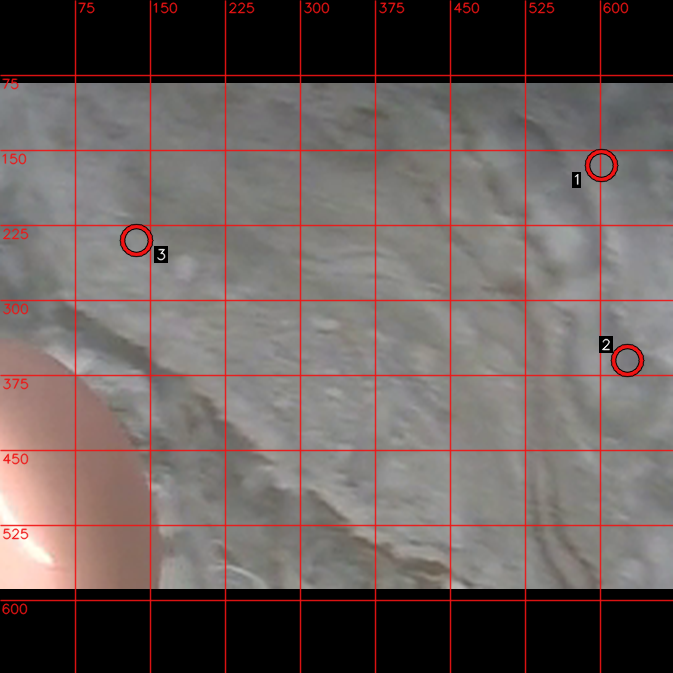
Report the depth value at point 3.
I'd estimate 42.0 centimetres.
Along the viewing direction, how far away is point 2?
Maybe 26.3 centimetres.
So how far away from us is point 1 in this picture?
That's 28.2 centimetres.
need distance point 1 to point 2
Just about 5.4 centimetres.
